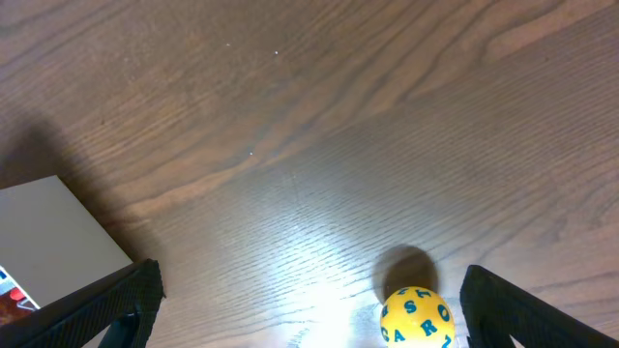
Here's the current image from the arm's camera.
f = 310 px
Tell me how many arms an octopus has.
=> An octopus has eight arms.
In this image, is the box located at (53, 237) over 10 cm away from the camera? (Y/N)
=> Y
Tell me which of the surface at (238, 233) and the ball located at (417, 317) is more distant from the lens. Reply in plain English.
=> The surface at (238, 233) is the more distant one.
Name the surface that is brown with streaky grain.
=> A wooden tabletop
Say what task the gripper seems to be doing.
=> Picking up a small object
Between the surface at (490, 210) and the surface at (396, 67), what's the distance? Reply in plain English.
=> Roughly 16.0 cm.
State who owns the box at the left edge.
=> Can't tell from the photo
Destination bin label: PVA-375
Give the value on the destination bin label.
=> The destination bin label is PVA-375.
